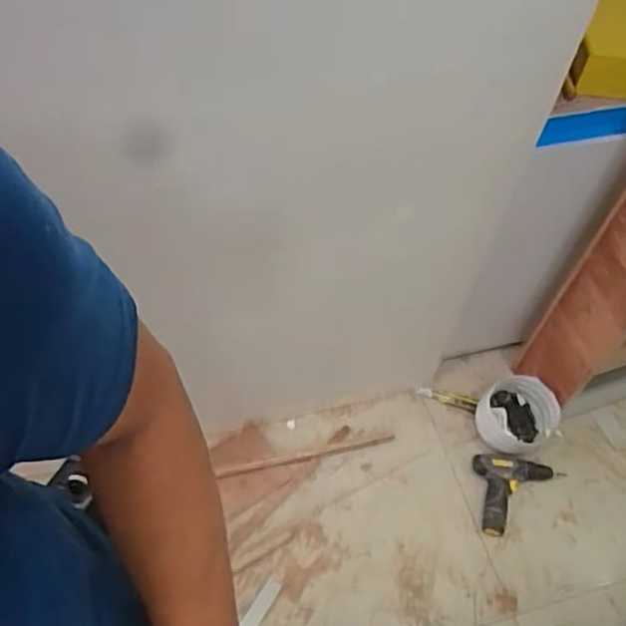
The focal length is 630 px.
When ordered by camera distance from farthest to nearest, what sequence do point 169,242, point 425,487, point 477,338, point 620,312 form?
point 477,338 > point 425,487 > point 620,312 > point 169,242

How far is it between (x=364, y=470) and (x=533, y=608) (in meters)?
0.48

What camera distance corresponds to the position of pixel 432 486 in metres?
1.53

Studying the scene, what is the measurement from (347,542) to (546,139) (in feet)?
3.19

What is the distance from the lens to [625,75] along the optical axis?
42.71 inches

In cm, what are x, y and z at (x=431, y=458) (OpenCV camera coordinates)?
(29.7, 36.5, 157.3)

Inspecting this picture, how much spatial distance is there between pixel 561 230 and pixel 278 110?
0.88 metres

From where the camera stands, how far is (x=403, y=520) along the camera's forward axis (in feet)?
4.82

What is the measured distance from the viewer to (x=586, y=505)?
1.52 m

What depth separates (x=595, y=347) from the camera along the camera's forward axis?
137.0 centimetres

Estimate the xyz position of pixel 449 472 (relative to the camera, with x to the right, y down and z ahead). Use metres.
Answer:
(0.337, 0.396, 1.550)

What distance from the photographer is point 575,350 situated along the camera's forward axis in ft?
4.87

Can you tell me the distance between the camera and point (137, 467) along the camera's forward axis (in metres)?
0.40

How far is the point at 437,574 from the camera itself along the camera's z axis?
4.629 ft

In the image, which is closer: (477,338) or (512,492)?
(512,492)

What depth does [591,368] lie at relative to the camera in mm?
1408

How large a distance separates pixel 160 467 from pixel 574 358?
4.291 ft

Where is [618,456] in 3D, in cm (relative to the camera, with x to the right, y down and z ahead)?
(78.5, 36.7, 160.7)

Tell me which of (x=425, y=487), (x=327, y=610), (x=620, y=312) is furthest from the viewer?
(x=425, y=487)

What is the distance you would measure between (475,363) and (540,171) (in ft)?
1.95

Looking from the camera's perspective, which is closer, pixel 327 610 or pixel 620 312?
pixel 620 312

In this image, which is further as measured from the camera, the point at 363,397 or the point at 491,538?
the point at 363,397

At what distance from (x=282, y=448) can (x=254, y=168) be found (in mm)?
852
